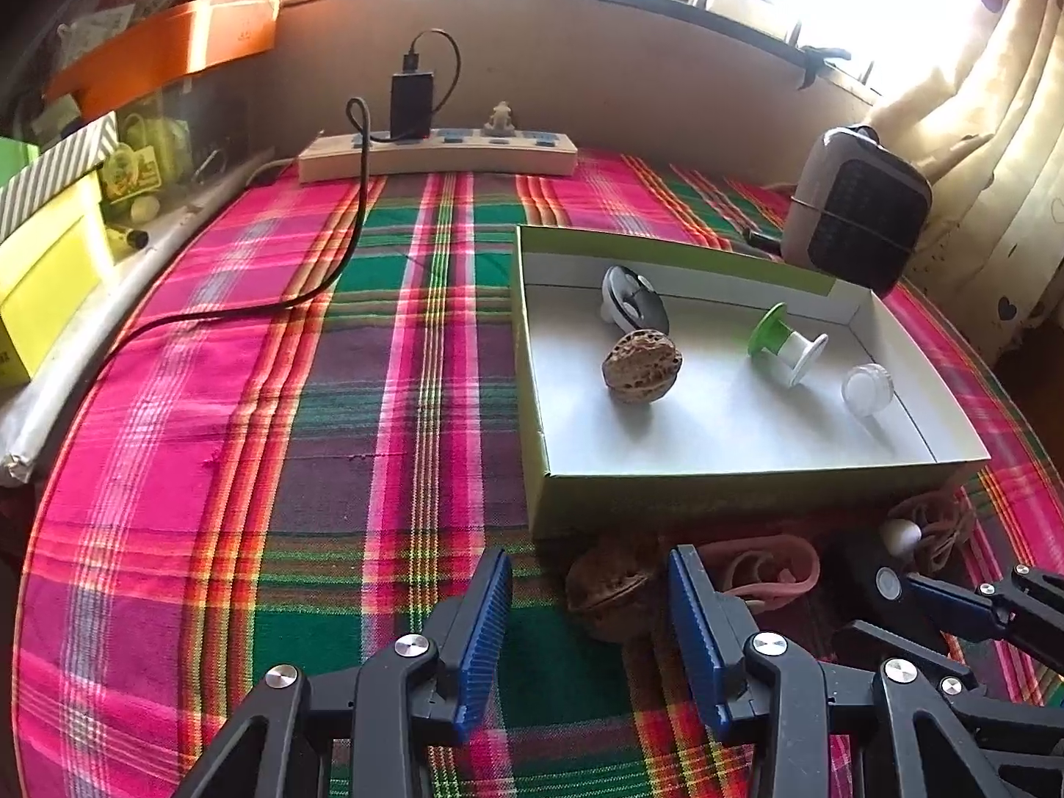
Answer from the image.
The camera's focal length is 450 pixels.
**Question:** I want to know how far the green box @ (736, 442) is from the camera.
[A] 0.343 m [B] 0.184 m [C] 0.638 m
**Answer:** B

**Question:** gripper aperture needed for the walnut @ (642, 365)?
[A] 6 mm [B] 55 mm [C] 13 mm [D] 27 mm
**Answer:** D

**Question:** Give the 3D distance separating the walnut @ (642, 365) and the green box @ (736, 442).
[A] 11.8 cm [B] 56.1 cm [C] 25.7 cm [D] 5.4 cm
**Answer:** D

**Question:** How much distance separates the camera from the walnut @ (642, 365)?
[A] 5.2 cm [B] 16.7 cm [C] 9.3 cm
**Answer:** B

